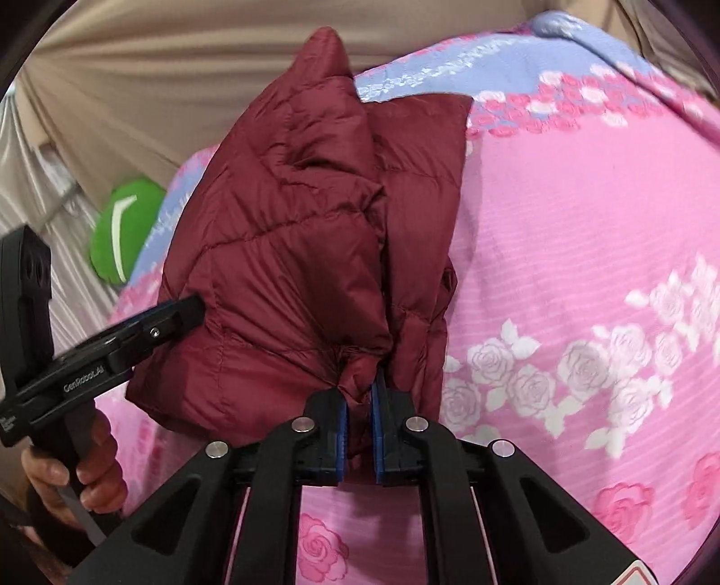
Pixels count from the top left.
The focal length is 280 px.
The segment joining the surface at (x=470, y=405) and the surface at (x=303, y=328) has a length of 87 millimetres.
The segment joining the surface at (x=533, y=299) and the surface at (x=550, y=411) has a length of 58 millimetres.
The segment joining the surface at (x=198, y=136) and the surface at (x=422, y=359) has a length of 775 millimetres.
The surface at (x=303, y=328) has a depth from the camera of 128 millimetres.
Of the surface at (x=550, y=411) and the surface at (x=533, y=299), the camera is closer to the surface at (x=550, y=411).
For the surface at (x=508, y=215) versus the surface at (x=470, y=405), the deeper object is the surface at (x=508, y=215).
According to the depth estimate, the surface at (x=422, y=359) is 119 millimetres from the camera.
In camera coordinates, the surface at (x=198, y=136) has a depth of 543 millimetres.
